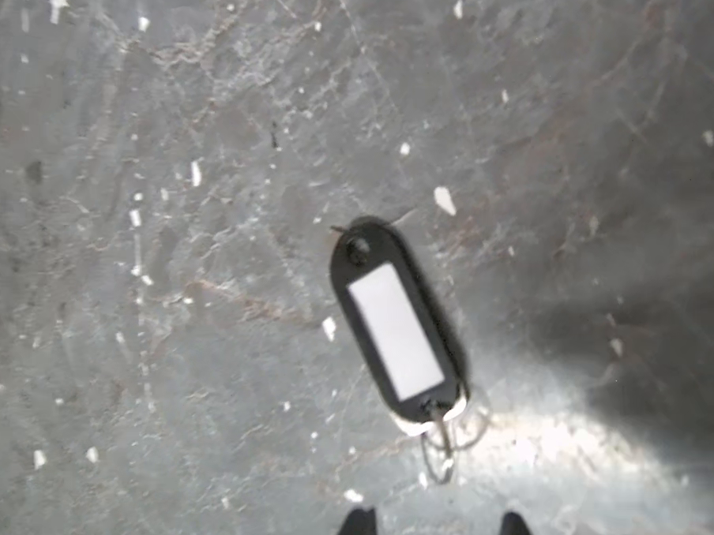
(1) Which one is farther, camera-wise: the point at x=347, y=357 or the point at x=507, y=201?
Solution: Probably the point at x=347, y=357.
(2) How far away does the point at x=53, y=440 sit from the point where this was shot?
Solution: The point at x=53, y=440 sits about 27.2 cm away.
(3) closer one? the point at x=160, y=369 / the point at x=223, y=250
Solution: That's the point at x=223, y=250.
